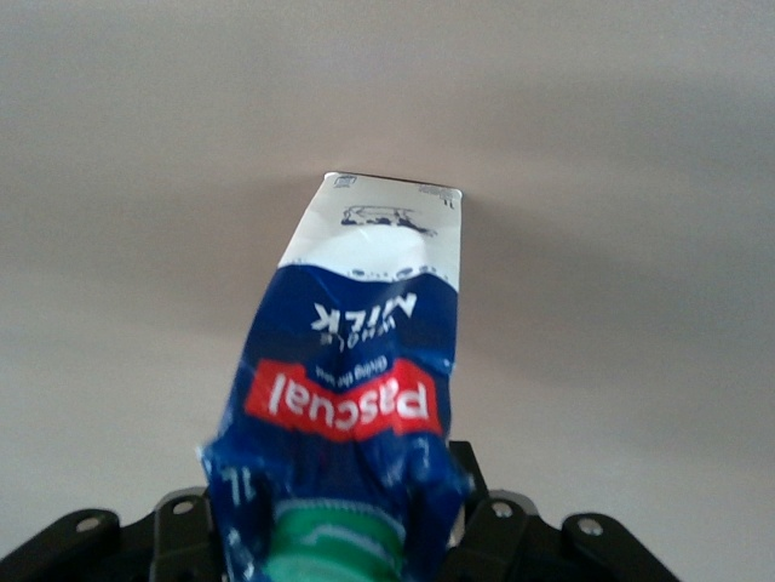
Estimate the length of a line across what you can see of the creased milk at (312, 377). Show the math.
Physical span ≈ 5.5 cm
Endpoints: (235, 377), (451, 377)
Span in pixels = 451 - 235 = 216 px
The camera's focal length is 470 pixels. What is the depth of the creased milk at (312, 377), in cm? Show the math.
Depth = focal length * physical span / span in pixels = 470 * 5.5 / 216 = 12.0 cm
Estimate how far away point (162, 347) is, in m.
0.328
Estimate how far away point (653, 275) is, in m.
0.261
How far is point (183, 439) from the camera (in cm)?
38.1
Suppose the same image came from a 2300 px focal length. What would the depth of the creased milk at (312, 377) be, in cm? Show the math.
Depth = focal length * physical span / span in pixels = 2300 * 5.5 / 216 = 58.6 cm
